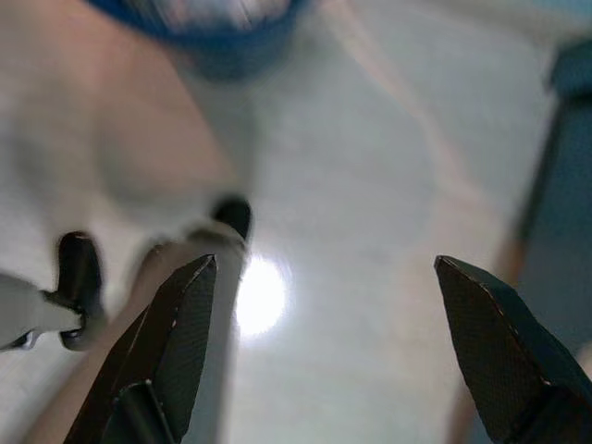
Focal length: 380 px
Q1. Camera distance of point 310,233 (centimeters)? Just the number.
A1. 61.6

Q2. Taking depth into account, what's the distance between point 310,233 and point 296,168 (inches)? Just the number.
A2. 4.2

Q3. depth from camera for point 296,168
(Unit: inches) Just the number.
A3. 23.7

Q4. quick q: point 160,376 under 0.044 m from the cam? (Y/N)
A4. N

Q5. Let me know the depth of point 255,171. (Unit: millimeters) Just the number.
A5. 595

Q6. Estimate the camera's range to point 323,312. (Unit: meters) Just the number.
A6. 0.634

